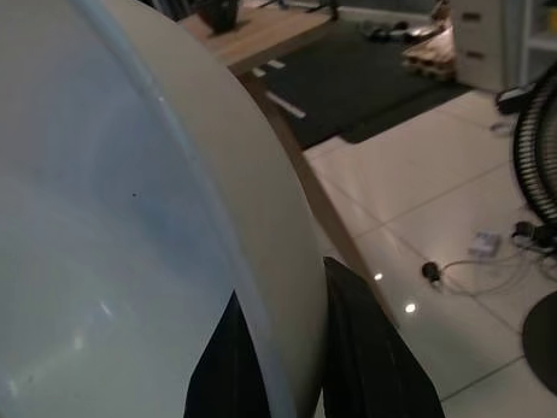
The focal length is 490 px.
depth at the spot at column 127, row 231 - 152 mm.
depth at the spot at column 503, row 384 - 891 mm.
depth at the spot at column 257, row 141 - 73 mm.
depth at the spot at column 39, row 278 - 162 mm.
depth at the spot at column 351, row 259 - 971 mm.
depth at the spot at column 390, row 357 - 73 mm.
